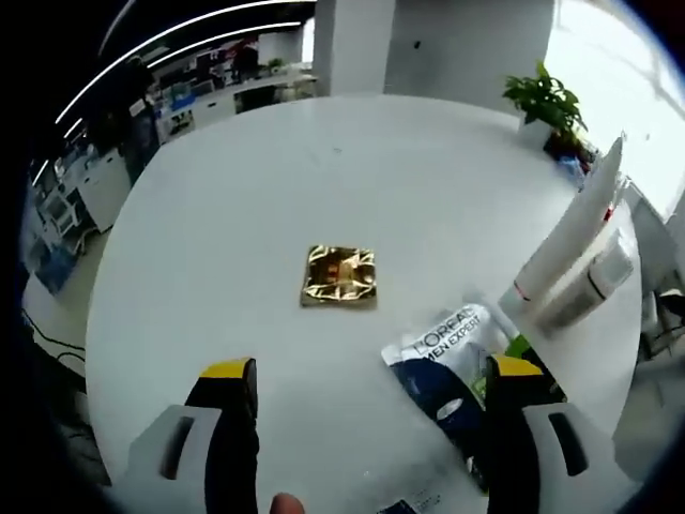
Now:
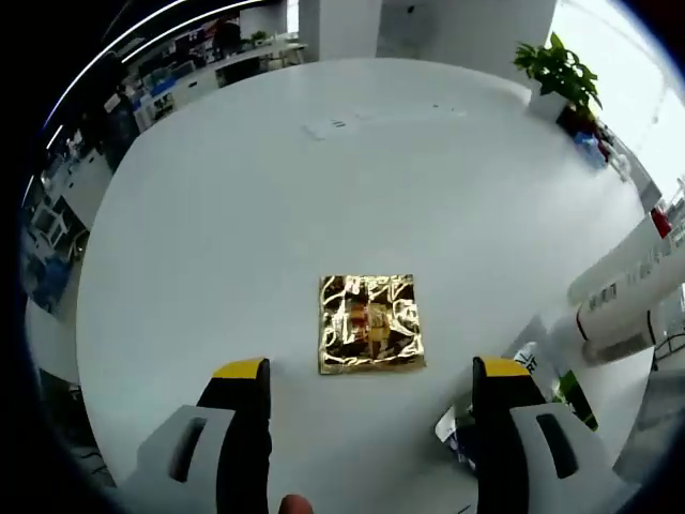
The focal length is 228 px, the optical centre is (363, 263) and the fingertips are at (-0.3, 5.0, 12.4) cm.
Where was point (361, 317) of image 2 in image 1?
[334, 270]
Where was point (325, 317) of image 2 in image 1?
[310, 270]
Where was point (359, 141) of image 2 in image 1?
[354, 164]
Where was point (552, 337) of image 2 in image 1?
[500, 303]
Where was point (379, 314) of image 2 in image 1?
[347, 269]
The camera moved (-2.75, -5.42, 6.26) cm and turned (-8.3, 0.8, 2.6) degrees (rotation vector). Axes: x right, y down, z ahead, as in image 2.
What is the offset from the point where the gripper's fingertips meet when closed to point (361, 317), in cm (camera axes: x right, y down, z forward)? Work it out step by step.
Same point in image 1: (334, 270)
Lens distortion: small
Corrected for the turn = (334, 270) rotated by (8.3, -0.8, -2.6) degrees = (330, 238)
Shift in y = 238 - 317 = -79 px
Pixels from centre = 238 - 263 = -25 px
Depth = (focal length * move down - pixels from centre * move ahead) / shift = (228 * (-5.42) - (-25) * 6.26) / (-79) = (-1235.76 - (-156.5)) / (-79) = -1079.26 / (-79) = 13.7 cm
Right of the camera = (x - centre x) * depth / focal length = (361 - 363) * 13.7 / 228 = -0.1 cm
Down from the camera = (y - centre y) * depth / focal length = (317 - 263) * 13.7 / 228 = 3.2 cm
From the fingertips = (right, down, depth) - fingertips = (-0.1, 3.2, 13.7) - (-0.3, 5.0, 12.4) = (0.2, -1.8, 1.3) cm
Between the fingers? maybe
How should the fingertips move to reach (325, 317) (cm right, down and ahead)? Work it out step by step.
Same point in image 1: (310, 270)
Lens distortion: small
Corrected for the turn = (310, 270) rotated by (8.3, -0.8, -2.6) degrees = (306, 239)
Shift in y = 239 - 317 = -78 px
Pixels from centre = 239 - 263 = -24 px
Depth = (focal length * move down - pixels from centre * move ahead) / shift = (228 * (-5.42) - (-24) * 6.26) / (-78) = (-1235.76 - (-150.24)) / (-78) = -1085.52 / (-78) = 13.9 cm
Right of the camera = (x - centre x) * depth / focal length = (325 - 363) * 13.9 / 228 = -2.3 cm
Down from the camera = (y - centre y) * depth / focal length = (317 - 263) * 13.9 / 228 = 3.3 cm
From the fingertips = (right, down, depth) - fingertips = (-2.3, 3.3, 13.9) - (-0.3, 5.0, 12.4) = (-2.0, -1.7, 1.5) cm
Between the fingers? no
